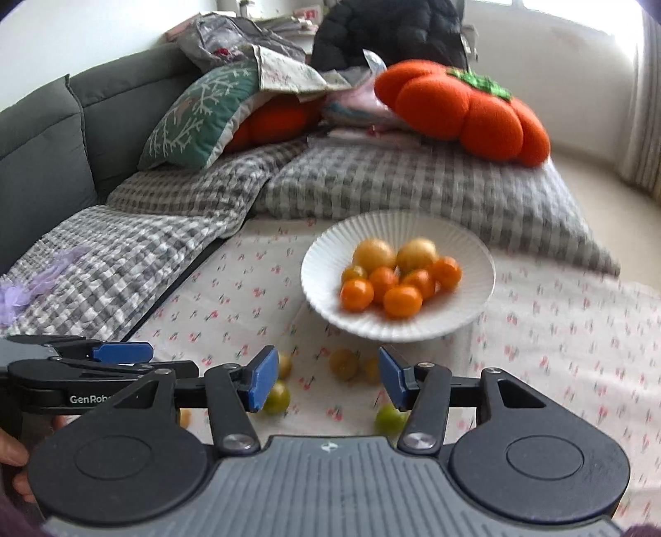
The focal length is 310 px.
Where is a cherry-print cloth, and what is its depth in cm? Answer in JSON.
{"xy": [577, 334], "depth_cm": 26.3}
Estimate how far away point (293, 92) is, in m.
0.560
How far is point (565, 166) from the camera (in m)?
1.494
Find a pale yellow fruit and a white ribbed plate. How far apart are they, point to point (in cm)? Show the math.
Pale yellow fruit: at (372, 254), depth: about 33.6 cm
White ribbed plate: at (444, 314), depth: about 28.3 cm
Gap across the image: about 8.8 cm
Depth gap = 33.6 - 28.3 = 5.3 cm
Total distance = sqrt(gap across the image^2 + depth gap^2) = sqrt(8.8^2 + 5.3^2) = 10.3 cm
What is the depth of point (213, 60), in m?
0.727
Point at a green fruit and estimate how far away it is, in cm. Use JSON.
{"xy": [279, 397], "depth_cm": 24.8}
